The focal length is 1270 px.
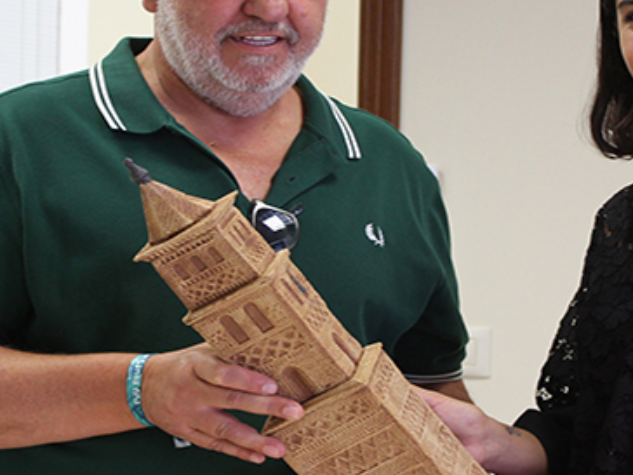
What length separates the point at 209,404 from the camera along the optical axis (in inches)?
45.2

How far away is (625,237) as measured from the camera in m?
1.52

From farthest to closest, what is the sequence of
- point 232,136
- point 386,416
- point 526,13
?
point 526,13 > point 232,136 > point 386,416

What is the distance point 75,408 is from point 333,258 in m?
0.35

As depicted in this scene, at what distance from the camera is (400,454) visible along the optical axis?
1.19 meters

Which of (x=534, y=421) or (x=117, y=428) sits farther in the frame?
(x=534, y=421)

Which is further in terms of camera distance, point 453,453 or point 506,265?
point 506,265

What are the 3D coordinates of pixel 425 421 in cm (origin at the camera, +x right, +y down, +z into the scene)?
(11, 18, 124)

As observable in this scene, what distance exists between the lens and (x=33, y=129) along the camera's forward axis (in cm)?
140

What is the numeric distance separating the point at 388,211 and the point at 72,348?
0.42 m

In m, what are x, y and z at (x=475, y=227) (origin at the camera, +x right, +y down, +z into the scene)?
(0.34, -0.02, 2.69)

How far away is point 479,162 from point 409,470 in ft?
5.09

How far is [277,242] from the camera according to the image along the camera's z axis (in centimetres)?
136

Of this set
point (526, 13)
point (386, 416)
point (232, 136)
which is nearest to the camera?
point (386, 416)

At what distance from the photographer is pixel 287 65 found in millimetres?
1481

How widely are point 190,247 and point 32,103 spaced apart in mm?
471

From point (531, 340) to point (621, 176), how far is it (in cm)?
39

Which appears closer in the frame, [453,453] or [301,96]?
[453,453]

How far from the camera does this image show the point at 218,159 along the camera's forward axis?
144cm

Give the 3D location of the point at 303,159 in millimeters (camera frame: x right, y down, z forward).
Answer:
(-15, -93, 1507)

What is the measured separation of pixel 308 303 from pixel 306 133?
47cm

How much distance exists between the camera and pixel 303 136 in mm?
1543

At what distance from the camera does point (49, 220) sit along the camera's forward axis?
1368mm
